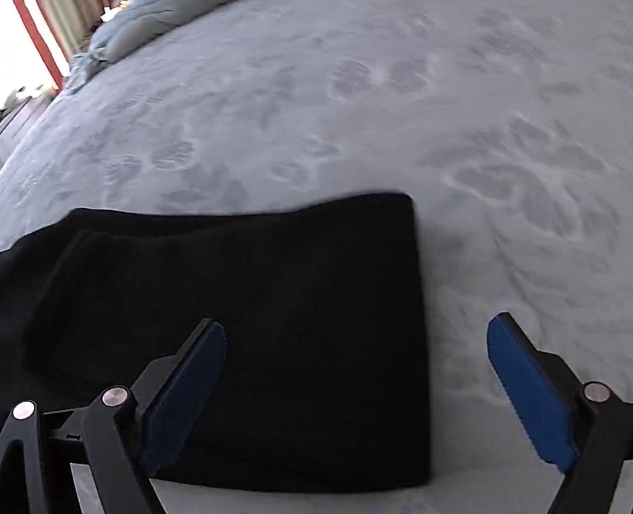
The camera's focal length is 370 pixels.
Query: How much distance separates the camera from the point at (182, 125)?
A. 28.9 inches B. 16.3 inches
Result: B
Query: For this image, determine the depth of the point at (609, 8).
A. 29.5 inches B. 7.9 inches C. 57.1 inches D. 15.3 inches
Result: D
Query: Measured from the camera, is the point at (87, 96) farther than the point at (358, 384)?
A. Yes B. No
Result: A
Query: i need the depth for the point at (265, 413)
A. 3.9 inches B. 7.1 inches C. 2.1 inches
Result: B
